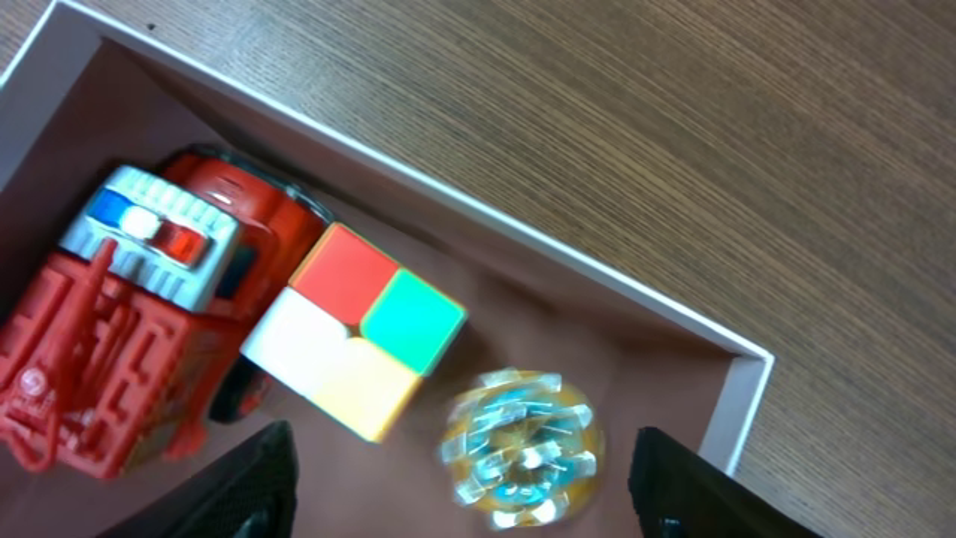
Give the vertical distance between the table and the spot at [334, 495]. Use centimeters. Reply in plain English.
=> Its height is 0.0 cm.
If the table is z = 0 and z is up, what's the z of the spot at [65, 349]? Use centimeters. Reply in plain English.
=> Its height is 7.2 cm.
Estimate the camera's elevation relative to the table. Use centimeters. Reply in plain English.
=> It's 20.2 cm up.
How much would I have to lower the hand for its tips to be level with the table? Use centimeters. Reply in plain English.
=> The drop is 10.4 cm.
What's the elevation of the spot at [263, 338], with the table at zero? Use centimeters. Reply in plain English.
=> Its height is 5.1 cm.
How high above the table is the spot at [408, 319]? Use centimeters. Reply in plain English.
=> It's 5.0 cm up.
